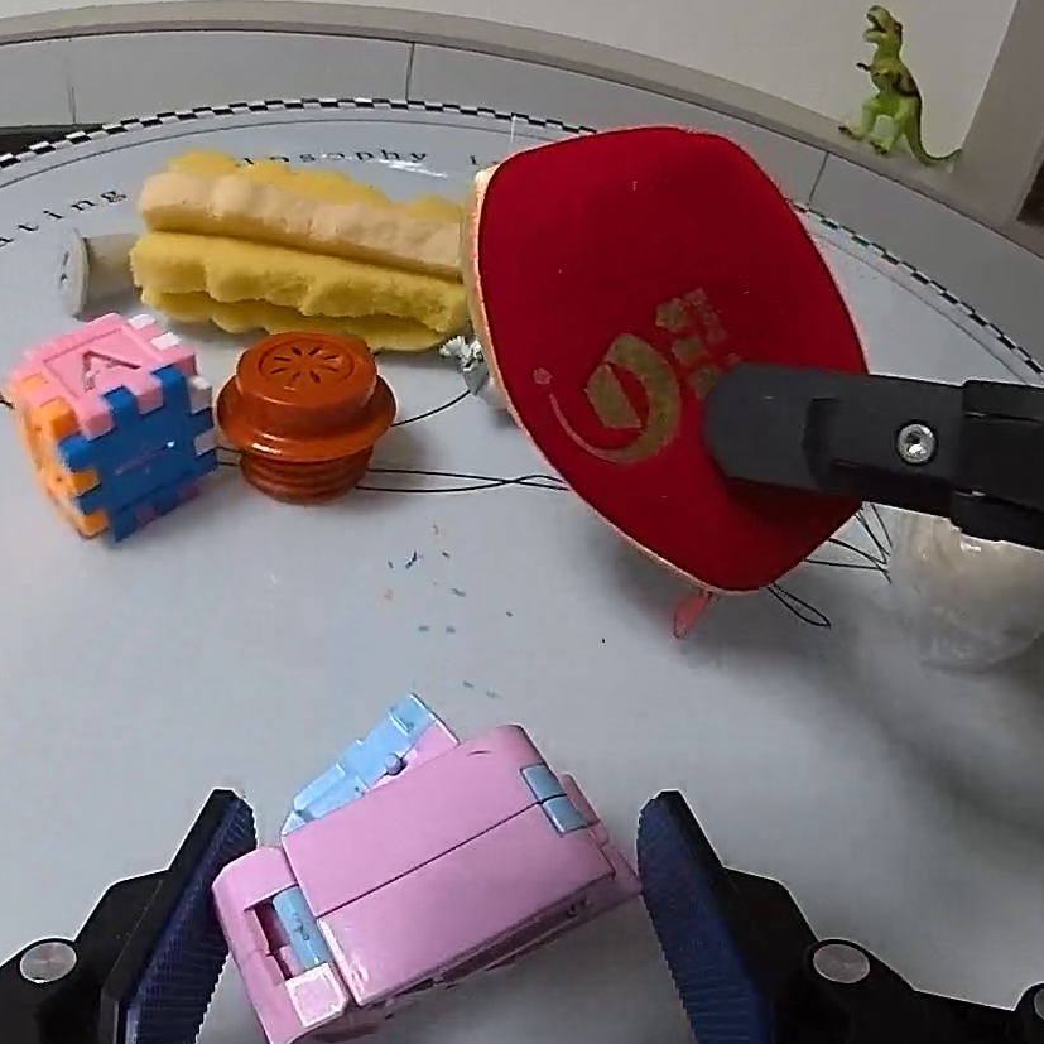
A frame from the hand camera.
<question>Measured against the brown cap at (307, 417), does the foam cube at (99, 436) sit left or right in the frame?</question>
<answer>Left</answer>
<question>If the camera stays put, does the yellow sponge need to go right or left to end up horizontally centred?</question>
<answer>Right</answer>
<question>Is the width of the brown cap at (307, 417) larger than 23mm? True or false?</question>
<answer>True</answer>
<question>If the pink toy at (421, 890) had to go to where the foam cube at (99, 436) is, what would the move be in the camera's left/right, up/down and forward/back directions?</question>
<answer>Left by 74mm, up by 72mm and forward by 71mm</answer>
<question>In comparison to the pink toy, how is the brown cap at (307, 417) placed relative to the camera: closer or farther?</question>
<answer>Farther</answer>
